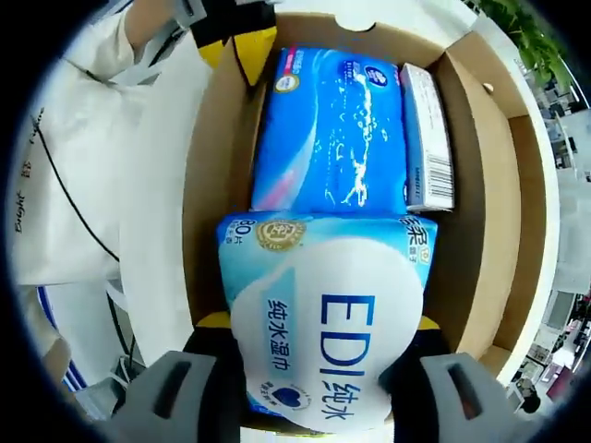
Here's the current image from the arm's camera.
(1) Report the point-to-point distance between the spot at (291,245) and the spot at (245,349). I need it in millimetres. A rough figure will do. Use a full sentence.
Solution: The real-world distance between the spot at (291,245) and the spot at (245,349) is approximately 50 mm.
(2) Tell me how far into the scene the spot at (291,245) sits, measured from the camera. I need it in millimetres. A rough figure will do. Use a full sentence.
Solution: Relative to the camera, the spot at (291,245) sits at a depth of 64 mm.
(3) please estimate depth for the spot at (253,362)
I need it in millimetres. A rough figure will do. Use a full sentence.
Solution: The distance from the camera to the spot at (253,362) is 64 mm.
